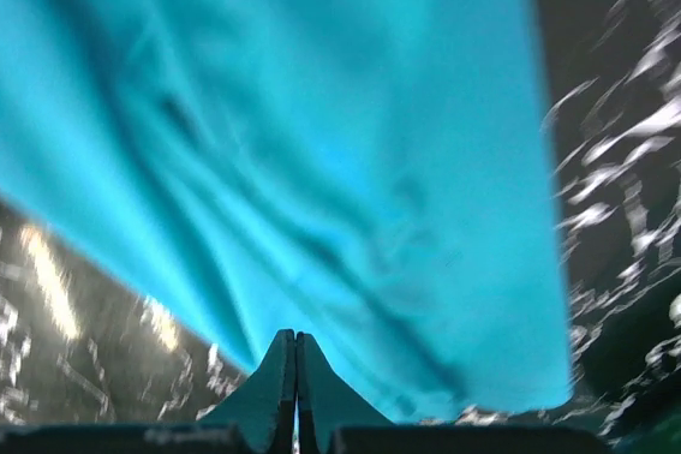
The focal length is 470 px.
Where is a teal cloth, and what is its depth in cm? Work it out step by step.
Location: (318, 161)
Opposite edges: (15, 204), (553, 204)
Size in pixels = 553 - 15 = 538 px
True size ≈ 22.9 cm
Depth = focal length * true size / size in pixels = 470 * 22.9 / 538 = 20.0 cm
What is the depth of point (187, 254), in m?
0.21
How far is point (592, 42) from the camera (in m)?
0.16
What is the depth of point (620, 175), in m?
0.20
